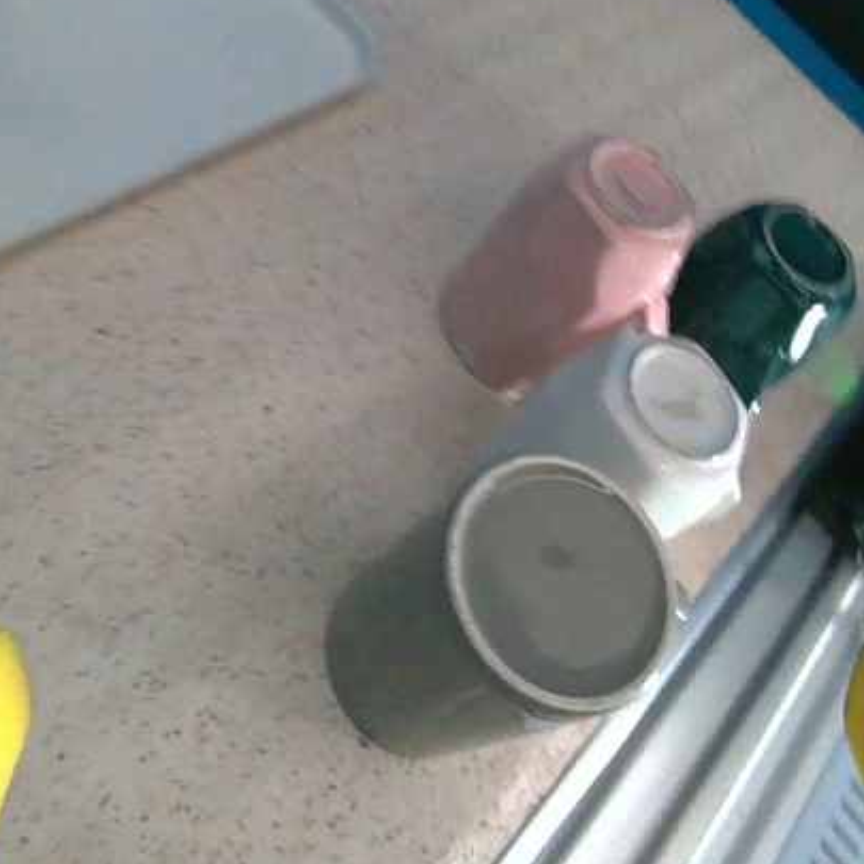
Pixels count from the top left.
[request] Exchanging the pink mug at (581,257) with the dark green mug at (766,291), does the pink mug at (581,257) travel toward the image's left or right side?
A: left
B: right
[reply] B
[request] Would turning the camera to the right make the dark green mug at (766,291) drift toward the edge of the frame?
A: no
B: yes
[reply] A
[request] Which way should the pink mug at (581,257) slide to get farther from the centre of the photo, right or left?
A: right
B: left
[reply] A
